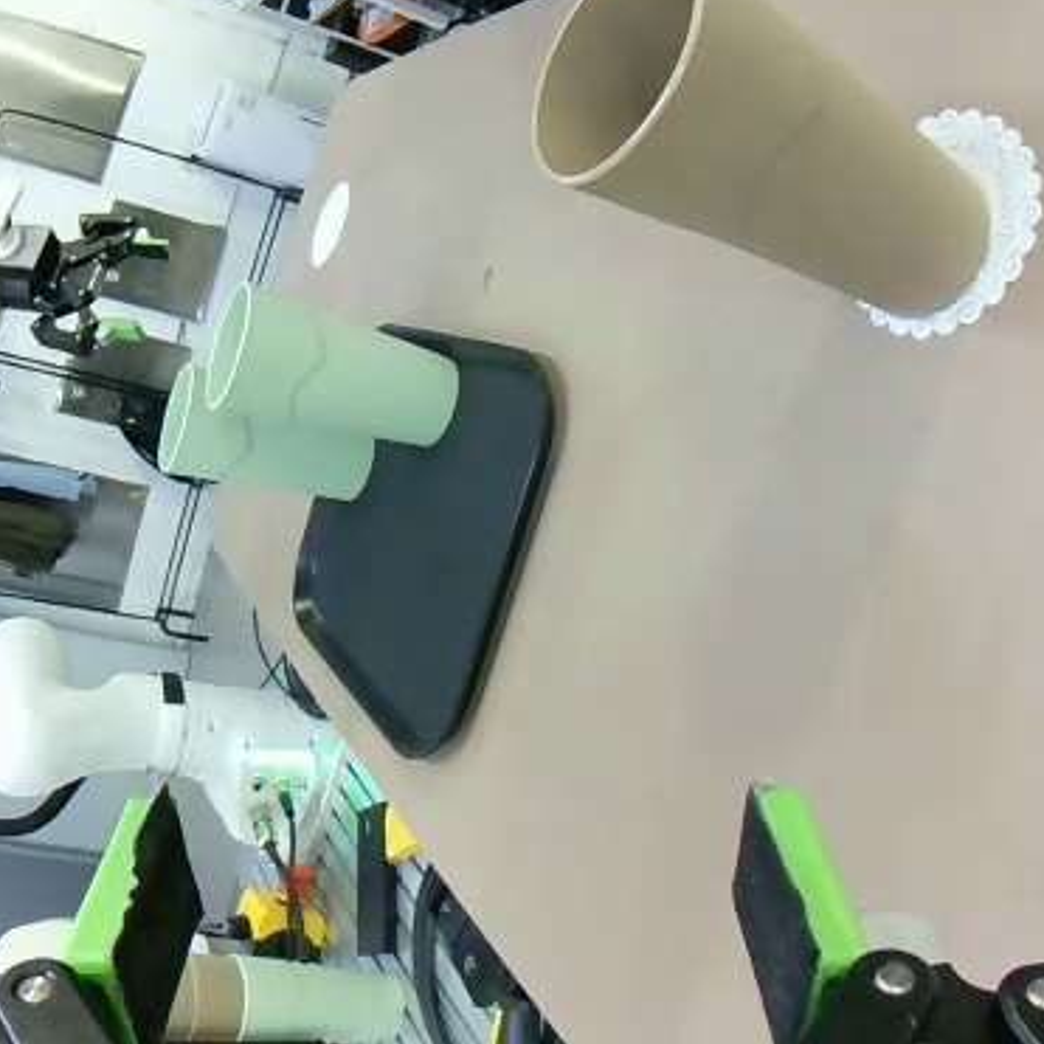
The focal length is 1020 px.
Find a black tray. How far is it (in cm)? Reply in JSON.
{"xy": [403, 569], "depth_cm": 71.3}
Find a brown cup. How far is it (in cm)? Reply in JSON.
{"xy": [693, 111], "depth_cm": 26.2}
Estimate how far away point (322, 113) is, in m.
4.28
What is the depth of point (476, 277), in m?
0.71
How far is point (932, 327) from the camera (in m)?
0.35
